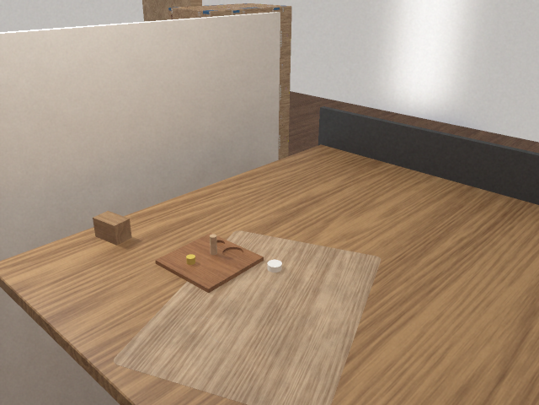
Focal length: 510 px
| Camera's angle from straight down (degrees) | 65 |
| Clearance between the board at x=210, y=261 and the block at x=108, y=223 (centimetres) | 11.9 |
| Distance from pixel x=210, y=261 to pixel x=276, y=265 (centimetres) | 13.0 |
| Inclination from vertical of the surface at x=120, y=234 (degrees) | 1 |
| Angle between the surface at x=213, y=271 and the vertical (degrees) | 90 |
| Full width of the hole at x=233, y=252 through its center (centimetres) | 4.2 |
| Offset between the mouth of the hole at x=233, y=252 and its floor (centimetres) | 0.5 |
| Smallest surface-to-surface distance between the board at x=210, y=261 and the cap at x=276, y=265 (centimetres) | 2.2 |
